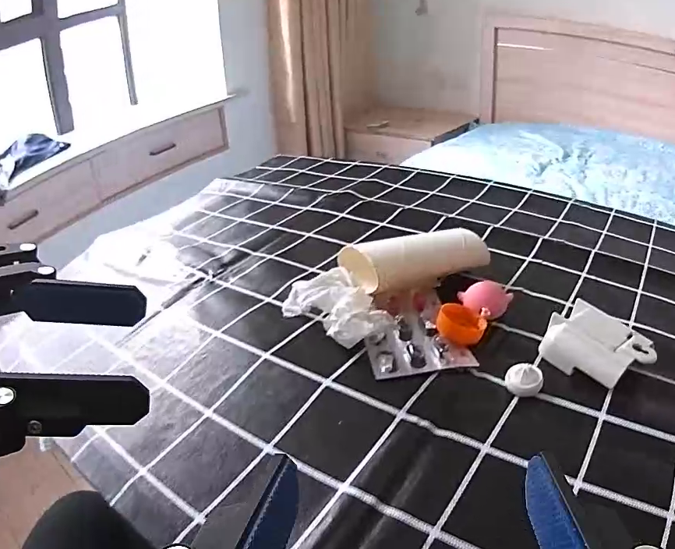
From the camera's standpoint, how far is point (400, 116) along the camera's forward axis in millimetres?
2160

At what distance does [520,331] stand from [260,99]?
1782mm

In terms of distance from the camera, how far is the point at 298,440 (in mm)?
230

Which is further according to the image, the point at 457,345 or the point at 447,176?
the point at 447,176

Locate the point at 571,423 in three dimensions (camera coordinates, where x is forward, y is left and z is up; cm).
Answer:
(21.4, -11.8, -7.4)

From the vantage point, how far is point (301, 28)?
67.57 inches

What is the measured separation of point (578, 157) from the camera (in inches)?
56.64

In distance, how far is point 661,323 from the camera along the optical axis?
0.916 feet

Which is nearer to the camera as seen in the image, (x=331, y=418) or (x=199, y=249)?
(x=331, y=418)

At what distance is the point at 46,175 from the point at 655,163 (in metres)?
1.99

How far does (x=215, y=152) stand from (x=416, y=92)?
3.437ft

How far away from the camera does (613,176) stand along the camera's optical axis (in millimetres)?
1245

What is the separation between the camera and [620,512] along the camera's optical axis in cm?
16.3

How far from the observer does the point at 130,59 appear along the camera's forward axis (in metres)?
2.01

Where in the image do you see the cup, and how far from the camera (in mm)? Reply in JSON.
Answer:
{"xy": [413, 260], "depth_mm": 323}

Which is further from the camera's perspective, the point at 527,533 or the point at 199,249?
the point at 199,249

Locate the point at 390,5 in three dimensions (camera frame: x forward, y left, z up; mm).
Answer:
(2095, -197, 1334)

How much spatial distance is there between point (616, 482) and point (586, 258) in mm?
234
